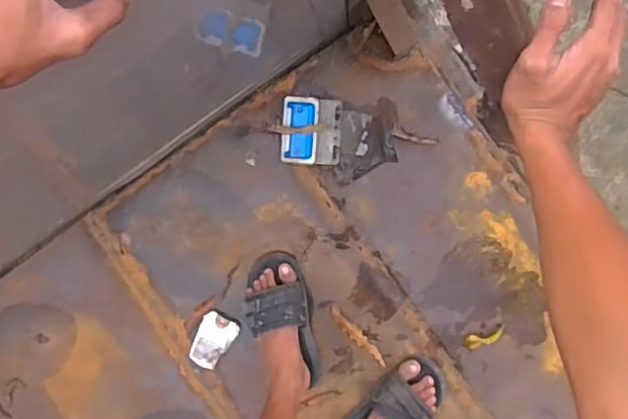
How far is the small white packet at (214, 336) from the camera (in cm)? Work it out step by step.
Edge pixels: (226, 315), (197, 366)
Actual span ≈ 11.3 cm
Span in the image = √((226 - 197)² + (366 - 315)²) = 59 px
Focal length ≈ 570 px
Depth = focal length × actual span / span in the image = 570 × 11.3 / 59 = 109.2 cm
